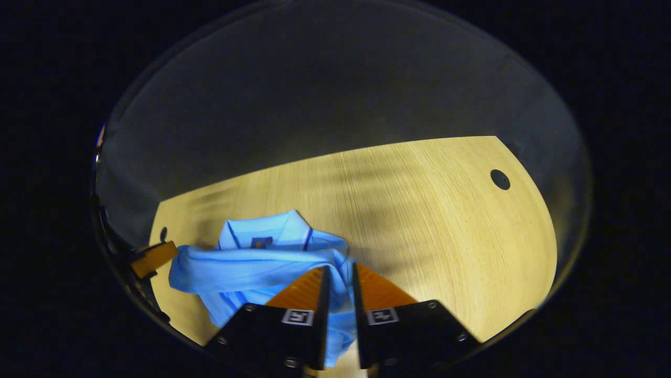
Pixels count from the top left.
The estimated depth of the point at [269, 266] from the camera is 0.19 m.
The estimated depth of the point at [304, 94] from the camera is 0.19 m.
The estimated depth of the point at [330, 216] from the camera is 0.26 m.
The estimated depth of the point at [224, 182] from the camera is 0.36 m.
